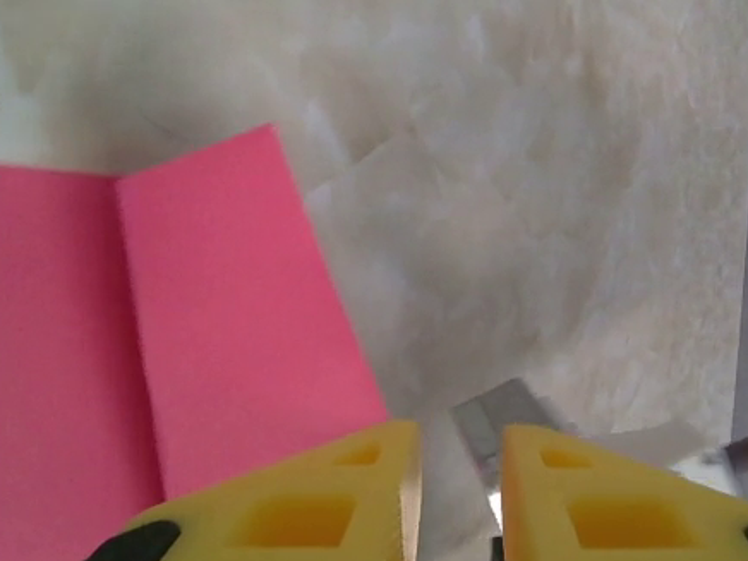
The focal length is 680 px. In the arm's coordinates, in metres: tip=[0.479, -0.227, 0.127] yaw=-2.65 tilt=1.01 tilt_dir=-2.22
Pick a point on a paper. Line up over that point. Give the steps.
Paper: pixel (91, 340)
Spot straight below the gripper: (88, 333)
Offset right in the picture ≈ 0.000 m
Offset up in the picture ≈ -0.001 m
Picture right, in the arm's axes = (cos(yaw), sin(yaw)) = (cos(-2.65), sin(-2.65)) = (-0.882, -0.472)
Picture up, in the arm's axes = (-sin(yaw), cos(yaw)) = (0.472, -0.882)
Move = offset right × picture right + offset up × picture up = 0.000 × (-0.882, -0.472) + (-0.001) × (0.472, -0.882) = (0.000, 0.001) m
Target = tip + move = (0.479, -0.227) + (0.000, 0.001) = (0.479, -0.226) m
Distance to move = √(0.000² + 0.001²) = 0.001 m
Lined up to begin with (within 0.02 m)? 0.001 < 0.02, so yes
